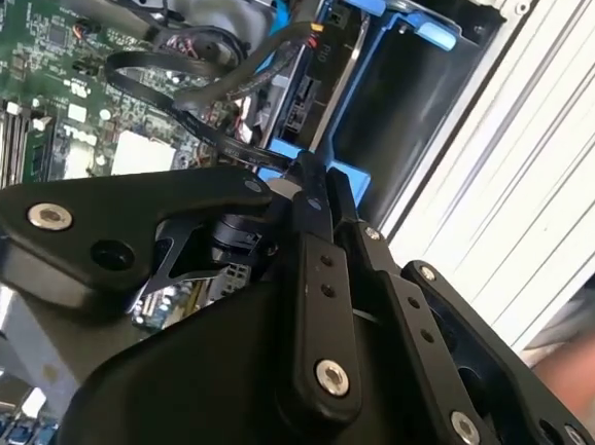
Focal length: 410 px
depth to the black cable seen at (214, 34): 295 millimetres
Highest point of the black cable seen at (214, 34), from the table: 22 millimetres
